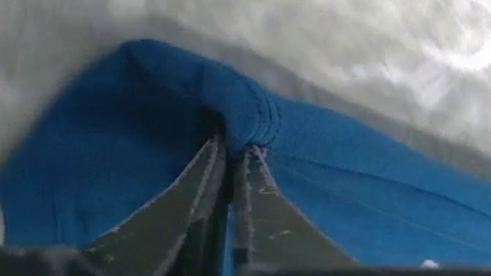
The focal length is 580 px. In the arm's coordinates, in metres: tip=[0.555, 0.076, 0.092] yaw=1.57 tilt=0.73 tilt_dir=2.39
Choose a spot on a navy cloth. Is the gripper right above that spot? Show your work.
Navy cloth: at (121, 131)
Spot straight below the gripper: (141, 76)
Gap right in the image ≈ -0.008 m
Gap up in the image ≈ -0.020 m
Image right, in the arm's axes = (cos(yaw), sin(yaw)) = (cos(1.57), sin(1.57)) = (0.001, 1.000)
Image up, in the arm's axes = (-sin(yaw), cos(yaw)) = (-1.000, 0.001)
Move = gap right × image right + gap up × image up = -0.008 × (0.001, 1.000) + (-0.020) × (-1.000, 0.001) = (0.020, -0.008) m
Goal = tip + move = (0.555, 0.076) + (0.020, -0.008) = (0.575, 0.068) m
Length of the move = √(0.020² + (-0.008)²) = 0.022 m
Lined up (within 0.02 m)? 0.022 ≥ 0.02, so no
